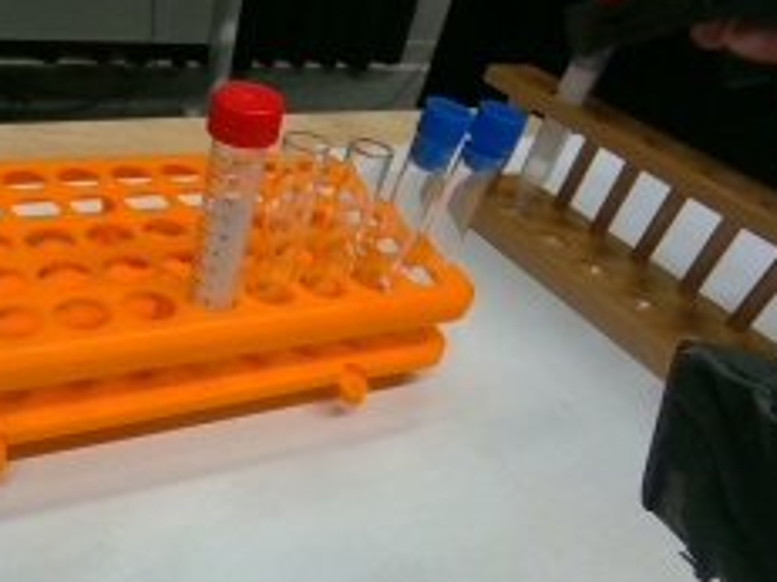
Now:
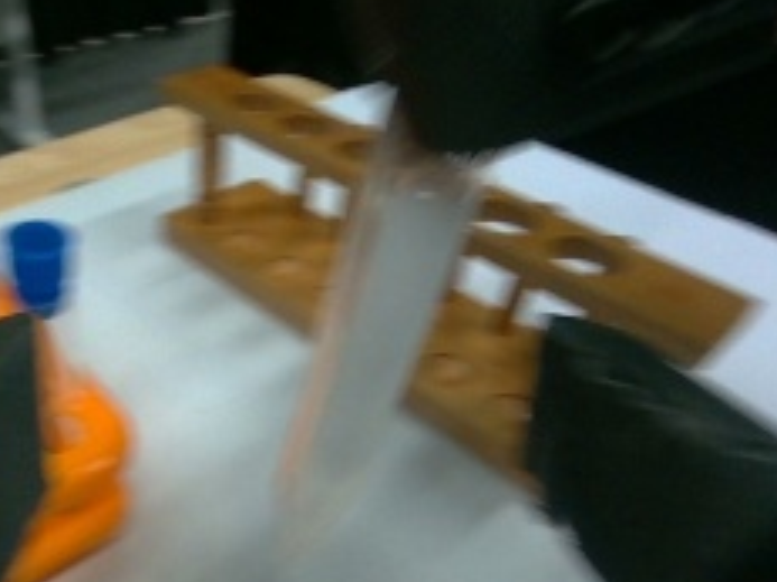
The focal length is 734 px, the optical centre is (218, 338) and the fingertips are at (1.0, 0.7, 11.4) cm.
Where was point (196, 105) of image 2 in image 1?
[510, 88]
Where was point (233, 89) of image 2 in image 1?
[541, 79]
